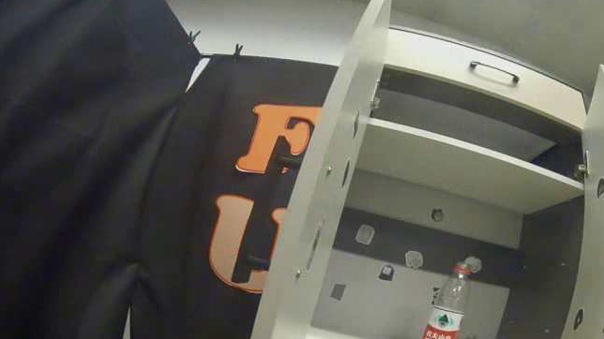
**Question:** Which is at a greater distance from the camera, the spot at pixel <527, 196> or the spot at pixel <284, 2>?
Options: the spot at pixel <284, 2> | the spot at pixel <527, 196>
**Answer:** the spot at pixel <284, 2>

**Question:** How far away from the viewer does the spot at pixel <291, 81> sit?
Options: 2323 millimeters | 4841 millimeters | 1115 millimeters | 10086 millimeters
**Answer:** 1115 millimeters

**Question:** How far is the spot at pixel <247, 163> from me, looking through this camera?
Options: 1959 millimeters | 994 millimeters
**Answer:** 994 millimeters

